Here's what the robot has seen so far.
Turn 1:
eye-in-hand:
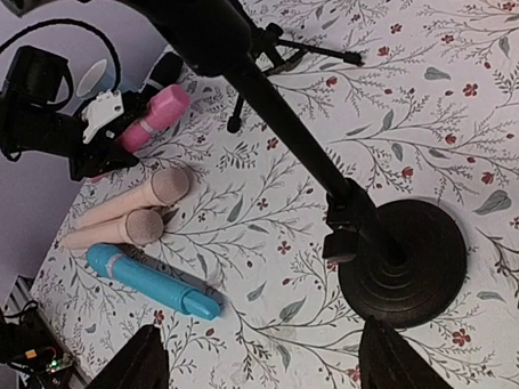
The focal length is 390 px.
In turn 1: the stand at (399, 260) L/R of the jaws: right
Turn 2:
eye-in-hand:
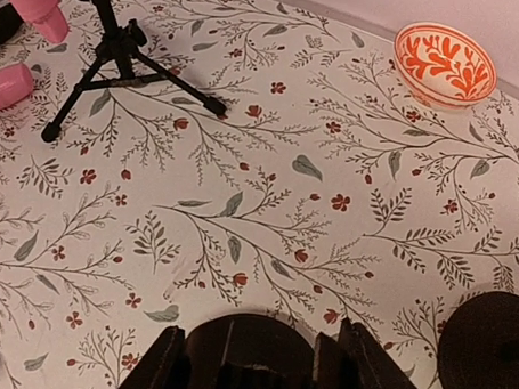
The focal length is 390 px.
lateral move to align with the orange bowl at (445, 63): right: 214 mm
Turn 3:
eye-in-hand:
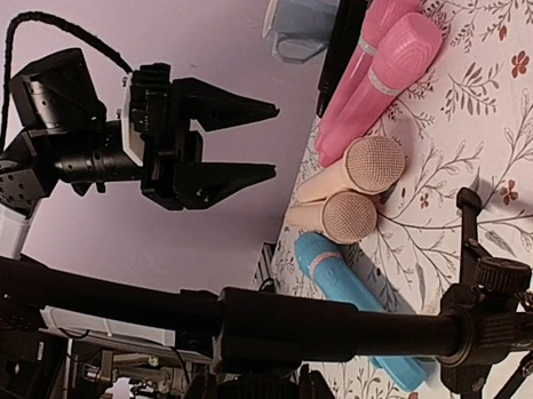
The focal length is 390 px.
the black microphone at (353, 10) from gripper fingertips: 450 mm
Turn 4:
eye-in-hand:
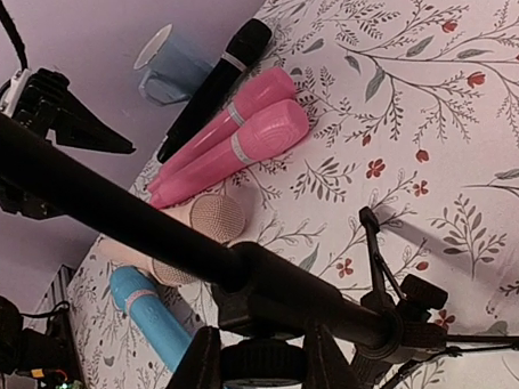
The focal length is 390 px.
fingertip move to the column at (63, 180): left: 36 mm; up: 54 mm; back: 7 mm
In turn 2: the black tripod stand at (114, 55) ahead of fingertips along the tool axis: 291 mm
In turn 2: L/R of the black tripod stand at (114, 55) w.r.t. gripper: left
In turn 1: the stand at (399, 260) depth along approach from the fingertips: 156 mm
